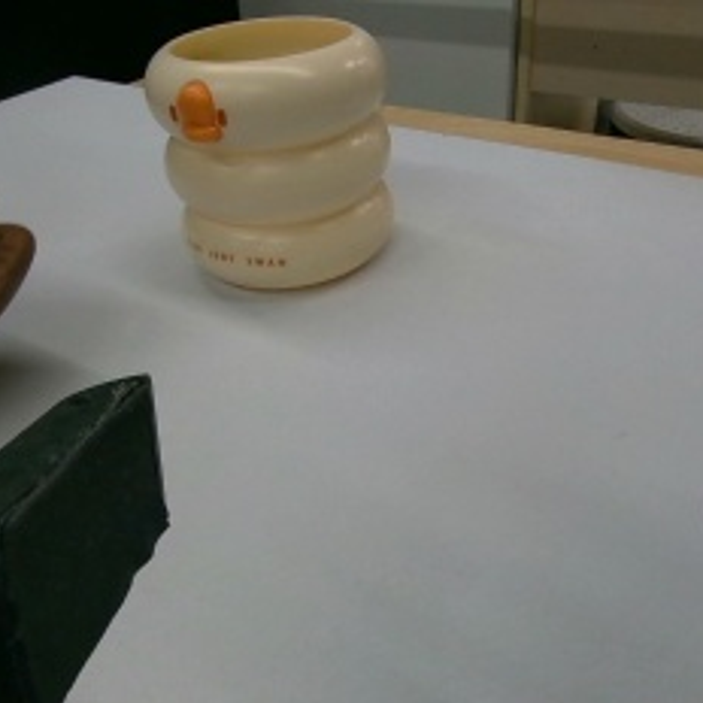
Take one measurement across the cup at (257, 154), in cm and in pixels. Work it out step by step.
Physical size ≈ 9.6 cm
Edge pixels: (169, 163), (389, 143)
Apparent size = √((389 - 169)² + (163 - 143)²) = 221 px
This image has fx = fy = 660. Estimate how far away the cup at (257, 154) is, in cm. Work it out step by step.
Distance from the camera = focal length · physical size / apparent size = 660 · 9.6 / 221 = 28.7 cm
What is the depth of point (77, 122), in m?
0.52
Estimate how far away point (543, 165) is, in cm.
39.8
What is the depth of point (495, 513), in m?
0.20
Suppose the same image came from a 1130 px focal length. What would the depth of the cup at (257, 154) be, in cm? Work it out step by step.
Distance from the camera = focal length · physical size / apparent size = 1130 · 9.6 / 221 = 49.1 cm
